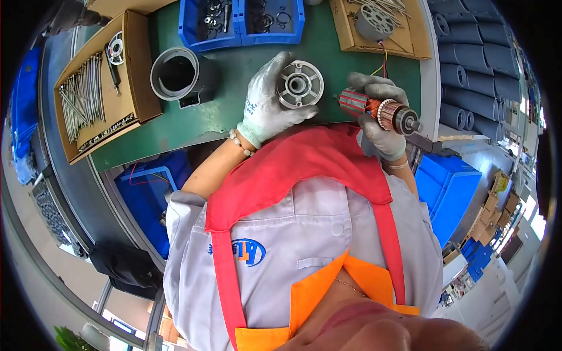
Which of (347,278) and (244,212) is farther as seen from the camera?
(244,212)

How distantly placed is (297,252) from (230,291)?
79mm

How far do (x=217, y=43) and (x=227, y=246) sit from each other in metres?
0.333

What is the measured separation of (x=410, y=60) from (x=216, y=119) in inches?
20.16

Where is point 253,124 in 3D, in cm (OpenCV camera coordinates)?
(-3.6, -8.0, 27.6)

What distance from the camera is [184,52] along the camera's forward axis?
19.1cm

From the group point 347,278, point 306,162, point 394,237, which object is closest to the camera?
point 347,278

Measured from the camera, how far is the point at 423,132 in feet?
1.197

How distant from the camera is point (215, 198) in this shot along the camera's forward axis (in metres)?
0.232

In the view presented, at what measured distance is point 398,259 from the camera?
0.153 metres

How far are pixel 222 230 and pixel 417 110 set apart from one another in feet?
1.790

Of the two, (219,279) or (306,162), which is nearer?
(219,279)

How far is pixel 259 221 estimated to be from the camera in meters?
0.191

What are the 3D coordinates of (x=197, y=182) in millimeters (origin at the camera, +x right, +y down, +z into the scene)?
(-142, 14, 301)

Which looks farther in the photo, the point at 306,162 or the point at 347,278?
the point at 306,162

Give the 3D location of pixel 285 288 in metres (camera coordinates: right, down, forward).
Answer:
(0.009, 0.106, 0.145)

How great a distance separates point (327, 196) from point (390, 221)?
0.087m

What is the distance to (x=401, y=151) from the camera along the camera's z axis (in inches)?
9.50

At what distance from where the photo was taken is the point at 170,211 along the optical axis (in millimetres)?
280

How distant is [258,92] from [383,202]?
0.225 metres

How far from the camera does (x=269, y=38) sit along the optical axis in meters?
0.254

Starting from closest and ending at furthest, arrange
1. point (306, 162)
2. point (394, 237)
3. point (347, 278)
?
1. point (347, 278)
2. point (394, 237)
3. point (306, 162)

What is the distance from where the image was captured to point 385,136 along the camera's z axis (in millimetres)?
200
